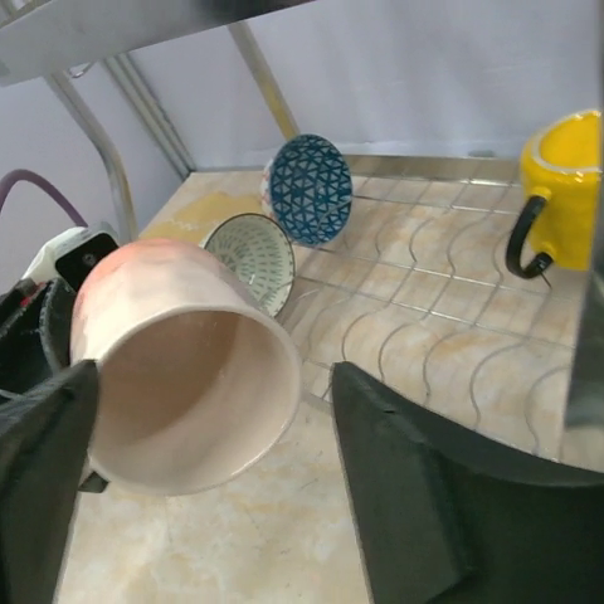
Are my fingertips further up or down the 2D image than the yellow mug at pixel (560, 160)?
Down.
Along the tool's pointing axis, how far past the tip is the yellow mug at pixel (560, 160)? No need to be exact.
8 in.
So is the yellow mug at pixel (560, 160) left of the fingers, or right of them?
Right.
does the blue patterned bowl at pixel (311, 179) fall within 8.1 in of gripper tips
No.
